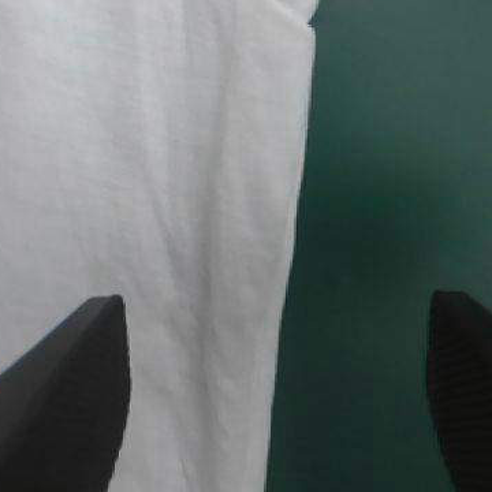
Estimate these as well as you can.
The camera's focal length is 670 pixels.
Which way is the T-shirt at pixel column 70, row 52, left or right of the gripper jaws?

left

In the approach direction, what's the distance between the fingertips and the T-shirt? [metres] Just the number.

0.064

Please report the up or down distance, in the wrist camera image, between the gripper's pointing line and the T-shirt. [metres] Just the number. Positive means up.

+0.040

